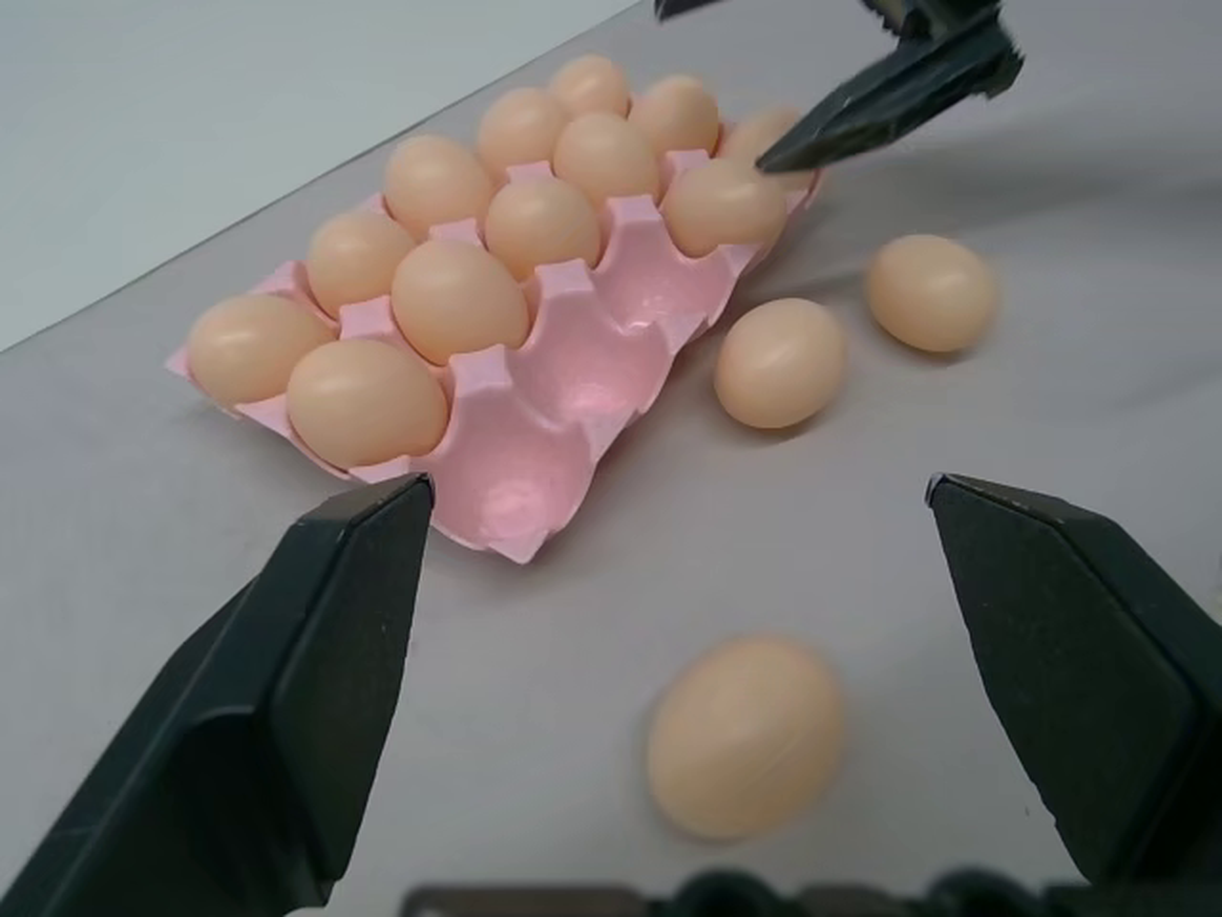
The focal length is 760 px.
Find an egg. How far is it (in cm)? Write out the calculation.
Position in the image: (749, 726)
Edges: (745, 637), (745, 837)
Size in the image = 837 - 637 = 200 px
Real size ≈ 4.1 cm
Distance from the camera = focal length * real size / size in the image = 760 * 4.1 / 200 = 15.6 cm
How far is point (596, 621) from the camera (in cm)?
18.9
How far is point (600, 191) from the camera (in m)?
0.261
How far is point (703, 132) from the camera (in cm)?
29.5
